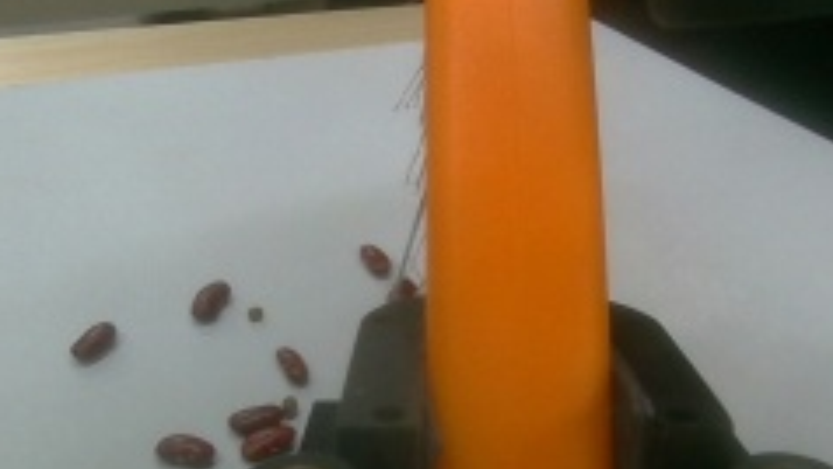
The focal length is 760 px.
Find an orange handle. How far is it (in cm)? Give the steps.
Location: (516, 330)
Endpoints: (430, 297), (608, 293)
Size in pixels = √((608 − 430)² + (297 − 293)²) = 178 px
Actual size ≈ 2.0 cm
Depth = focal length × actual size / size in pixels = 760 × 2.0 / 178 = 8.5 cm
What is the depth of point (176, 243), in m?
0.264
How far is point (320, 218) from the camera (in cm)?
29.2
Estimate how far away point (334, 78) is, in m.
0.395
